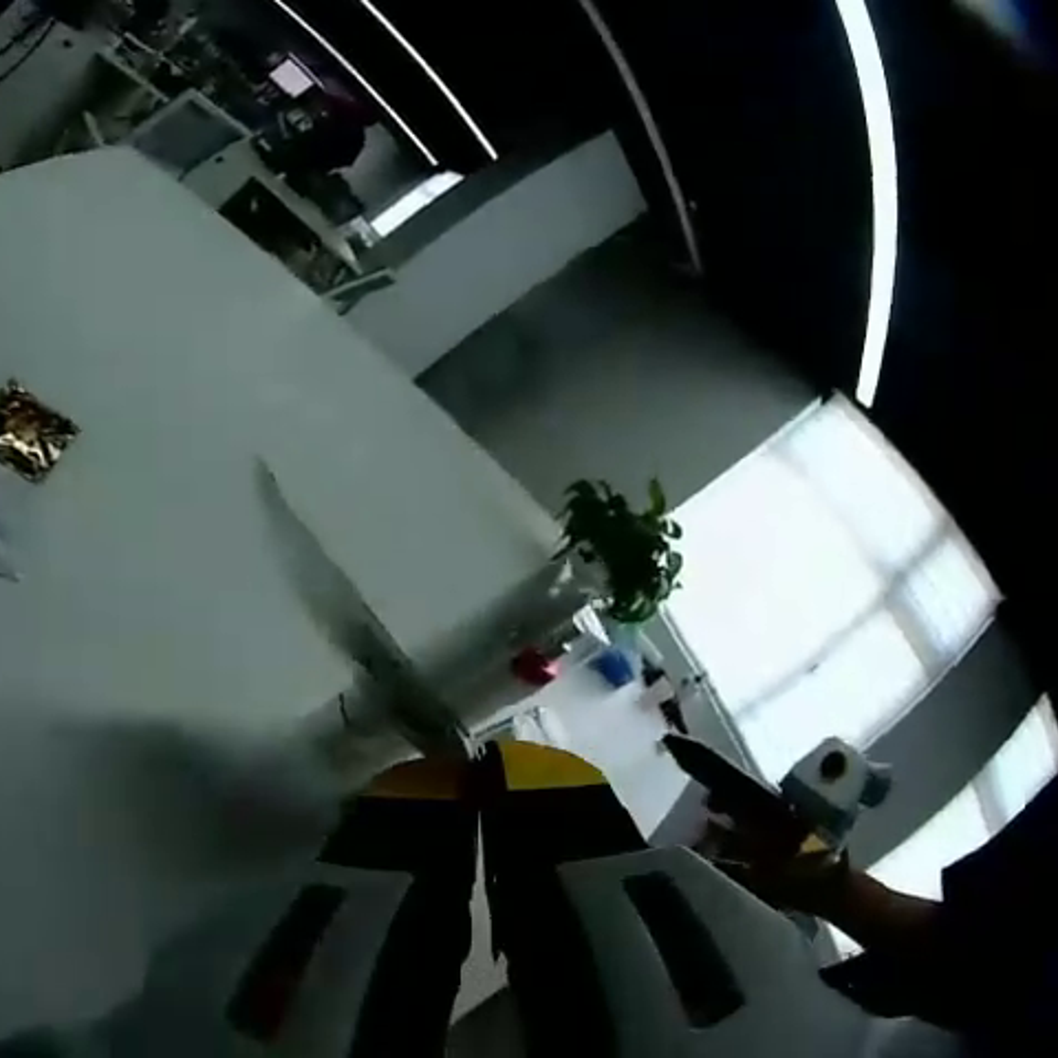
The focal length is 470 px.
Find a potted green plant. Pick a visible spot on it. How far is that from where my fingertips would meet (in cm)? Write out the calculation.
Where the fingertips would meet: pixel (460, 708), depth: about 12.4 cm
Potted green plant: pixel (616, 538), depth: about 105.5 cm
Ahead = object depth - fingertip depth = 105.5 - 12.4 = 93.1 cm
Right of the fingertips: about 34.5 cm
Down from the fingertips: about -2.6 cm
Straight-line distance = sqrt(ahead^2 + right^2 + down^2) = sqrt(93.1^2 + 34.5^2 + (-2.6)^2) = 99.3 cm
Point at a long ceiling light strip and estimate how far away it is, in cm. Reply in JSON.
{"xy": [428, 153], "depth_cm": 457.8}
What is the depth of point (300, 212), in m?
1.868
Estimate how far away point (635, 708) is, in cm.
102.8
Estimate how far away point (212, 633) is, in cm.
22.9
